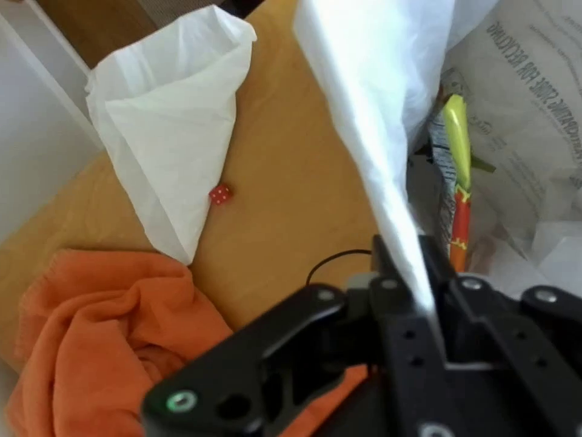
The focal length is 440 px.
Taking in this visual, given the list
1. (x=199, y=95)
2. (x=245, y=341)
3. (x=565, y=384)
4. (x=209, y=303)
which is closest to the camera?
(x=565, y=384)

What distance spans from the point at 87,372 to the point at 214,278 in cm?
13.8

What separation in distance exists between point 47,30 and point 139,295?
1.008 meters

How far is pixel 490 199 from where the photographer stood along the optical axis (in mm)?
367

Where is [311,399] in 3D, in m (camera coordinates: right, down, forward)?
(0.006, 0.047, 0.116)

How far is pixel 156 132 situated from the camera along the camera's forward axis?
0.420 metres

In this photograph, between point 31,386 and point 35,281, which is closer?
point 31,386

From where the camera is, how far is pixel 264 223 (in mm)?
441

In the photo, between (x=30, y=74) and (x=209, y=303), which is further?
(x=30, y=74)

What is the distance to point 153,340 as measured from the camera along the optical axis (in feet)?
1.434

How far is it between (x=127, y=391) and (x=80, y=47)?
3.563 feet

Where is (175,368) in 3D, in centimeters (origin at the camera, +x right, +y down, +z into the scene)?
(-11.5, 15.1, 45.5)

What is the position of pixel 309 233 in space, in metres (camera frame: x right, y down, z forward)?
(0.018, 0.015, 0.434)

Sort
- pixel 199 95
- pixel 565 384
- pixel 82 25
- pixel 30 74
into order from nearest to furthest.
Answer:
pixel 565 384, pixel 199 95, pixel 30 74, pixel 82 25

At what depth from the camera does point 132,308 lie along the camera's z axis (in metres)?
0.450

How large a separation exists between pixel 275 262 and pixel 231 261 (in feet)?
0.150

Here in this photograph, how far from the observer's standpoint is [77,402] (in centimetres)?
39.8

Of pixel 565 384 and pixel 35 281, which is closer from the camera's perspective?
pixel 565 384

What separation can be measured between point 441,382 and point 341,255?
0.355 meters

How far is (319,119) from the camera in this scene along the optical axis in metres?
0.412

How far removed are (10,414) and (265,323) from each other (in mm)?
500

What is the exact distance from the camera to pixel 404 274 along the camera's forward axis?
13.1cm

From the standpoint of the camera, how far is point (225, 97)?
1.330ft
